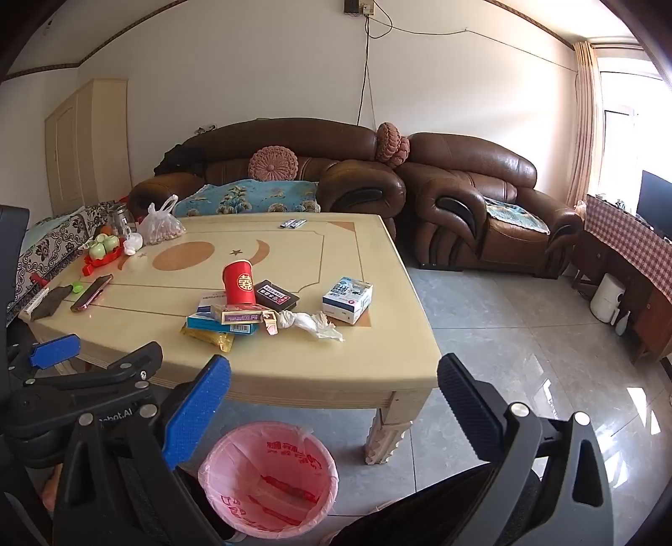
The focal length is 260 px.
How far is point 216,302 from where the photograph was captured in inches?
18.34

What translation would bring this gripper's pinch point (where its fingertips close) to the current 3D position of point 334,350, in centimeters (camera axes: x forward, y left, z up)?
(27.8, -0.1, -7.1)

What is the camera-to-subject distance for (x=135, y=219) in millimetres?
1453

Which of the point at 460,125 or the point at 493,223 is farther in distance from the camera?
the point at 460,125

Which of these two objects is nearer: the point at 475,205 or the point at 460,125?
the point at 475,205

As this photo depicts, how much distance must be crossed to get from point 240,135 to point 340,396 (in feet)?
6.72

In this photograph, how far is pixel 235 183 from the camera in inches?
62.10

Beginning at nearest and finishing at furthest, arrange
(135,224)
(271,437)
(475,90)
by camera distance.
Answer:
1. (271,437)
2. (135,224)
3. (475,90)

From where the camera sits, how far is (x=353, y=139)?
1.72 meters

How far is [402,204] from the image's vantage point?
1353mm

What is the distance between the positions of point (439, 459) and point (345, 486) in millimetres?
298

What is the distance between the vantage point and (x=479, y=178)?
5.657 ft

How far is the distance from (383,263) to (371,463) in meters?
0.57

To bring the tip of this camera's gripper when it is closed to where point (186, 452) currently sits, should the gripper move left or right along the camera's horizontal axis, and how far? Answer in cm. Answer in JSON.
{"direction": "left", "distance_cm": 5.2}

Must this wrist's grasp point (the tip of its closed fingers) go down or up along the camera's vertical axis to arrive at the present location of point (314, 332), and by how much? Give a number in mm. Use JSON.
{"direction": "down", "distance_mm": 44}

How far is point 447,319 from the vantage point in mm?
1187

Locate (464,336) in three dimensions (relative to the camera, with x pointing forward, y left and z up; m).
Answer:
(1.078, -0.614, -0.245)

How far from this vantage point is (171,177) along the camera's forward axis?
1.49 m

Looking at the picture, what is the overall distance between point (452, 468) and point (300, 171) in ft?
6.22

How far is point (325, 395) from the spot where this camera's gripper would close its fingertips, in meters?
0.28

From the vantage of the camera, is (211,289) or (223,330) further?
(211,289)

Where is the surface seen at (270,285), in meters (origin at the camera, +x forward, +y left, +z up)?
(0.510, 0.125, -0.003)

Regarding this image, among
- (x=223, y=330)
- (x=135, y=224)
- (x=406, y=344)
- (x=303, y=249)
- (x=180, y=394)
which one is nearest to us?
(x=180, y=394)

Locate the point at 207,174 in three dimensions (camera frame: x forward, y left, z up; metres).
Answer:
(1.769, 1.006, 0.876)

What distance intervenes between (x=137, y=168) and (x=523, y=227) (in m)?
3.61

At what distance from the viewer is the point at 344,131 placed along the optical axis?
5.616 ft

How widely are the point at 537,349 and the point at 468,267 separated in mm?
750
